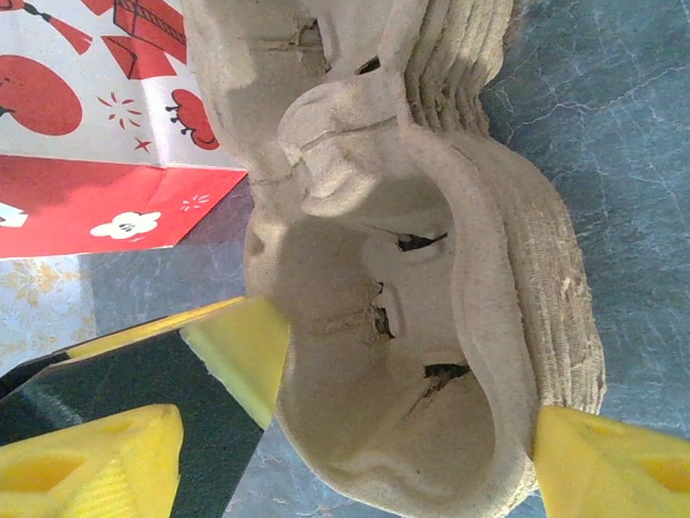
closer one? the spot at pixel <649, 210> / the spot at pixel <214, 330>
Checking the spot at pixel <649, 210> against the spot at pixel <214, 330>, the one with less depth is the spot at pixel <214, 330>.
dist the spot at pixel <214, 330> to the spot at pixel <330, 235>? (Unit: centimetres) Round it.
The spot at pixel <214, 330> and the spot at pixel <330, 235> are 6 centimetres apart.
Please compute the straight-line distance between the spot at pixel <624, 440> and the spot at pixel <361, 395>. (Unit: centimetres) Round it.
A string stretched from the spot at pixel <624, 440> to the spot at pixel <361, 395> would measure 10 centimetres.
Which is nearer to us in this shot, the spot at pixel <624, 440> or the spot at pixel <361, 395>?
Of the two, the spot at pixel <624, 440> and the spot at pixel <361, 395>, the one nearest the camera is the spot at pixel <624, 440>.
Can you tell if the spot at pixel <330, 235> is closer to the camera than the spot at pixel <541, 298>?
nope
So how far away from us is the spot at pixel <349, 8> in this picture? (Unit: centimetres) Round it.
The camera is separated from the spot at pixel <349, 8> by 17 centimetres.
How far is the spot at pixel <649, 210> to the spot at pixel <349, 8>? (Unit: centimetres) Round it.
Measured point to point, the spot at pixel <649, 210> and the spot at pixel <349, 8> are 13 centimetres apart.
